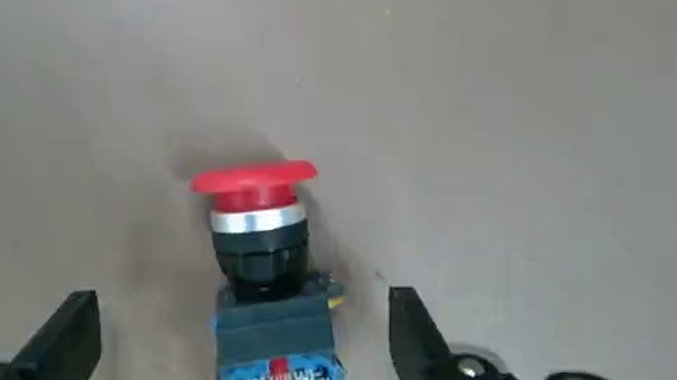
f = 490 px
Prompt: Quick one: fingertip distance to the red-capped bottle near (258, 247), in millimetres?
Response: 26

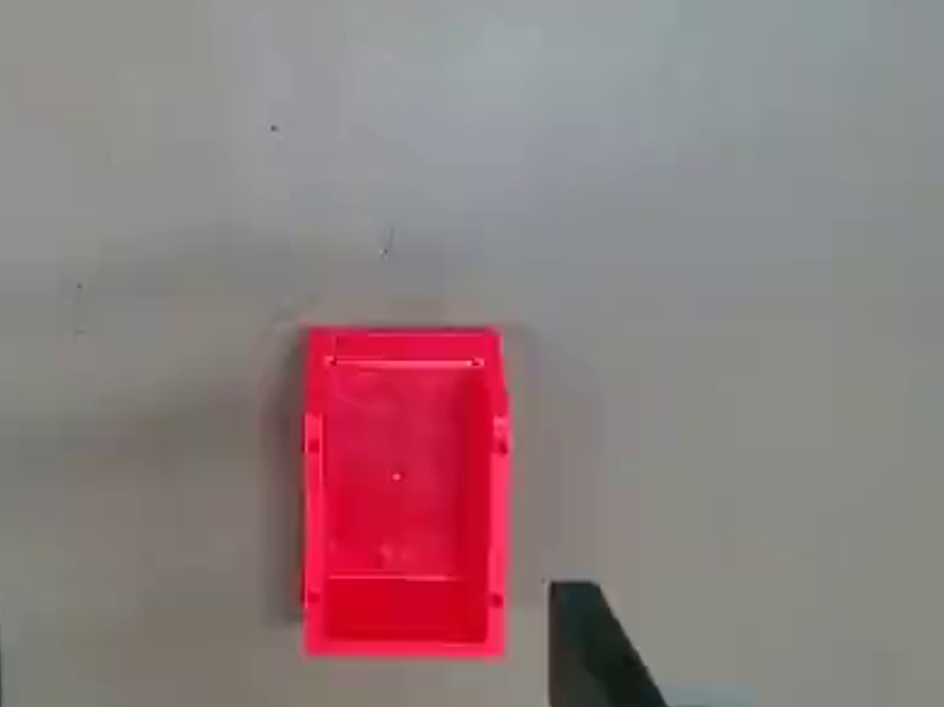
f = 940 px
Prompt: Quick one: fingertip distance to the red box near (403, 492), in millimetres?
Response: 436

